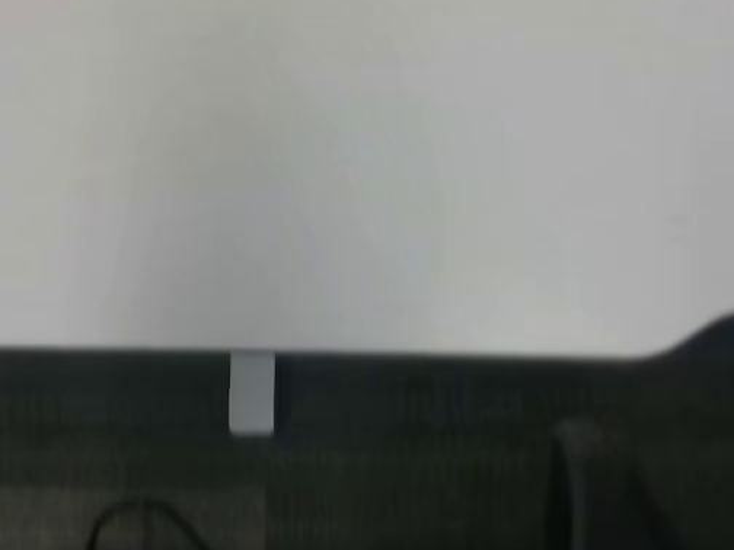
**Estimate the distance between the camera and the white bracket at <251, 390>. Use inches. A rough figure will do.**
53

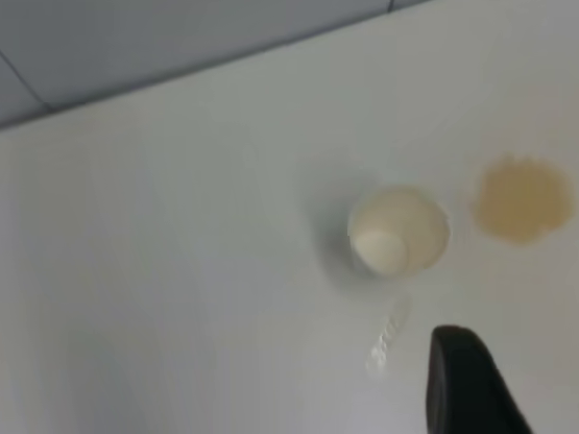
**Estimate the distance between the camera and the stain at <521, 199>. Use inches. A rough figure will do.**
27

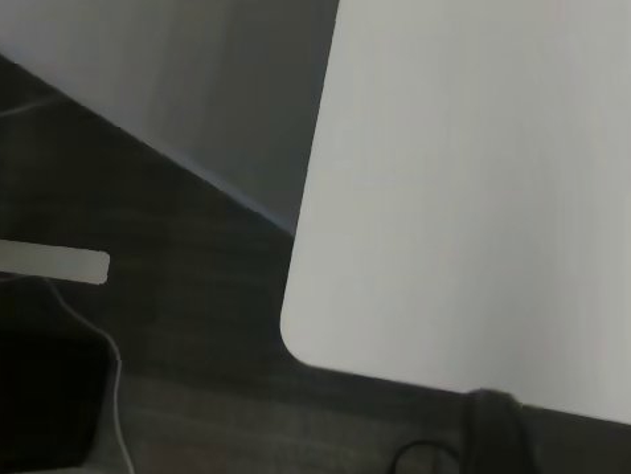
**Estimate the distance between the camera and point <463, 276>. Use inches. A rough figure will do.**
21

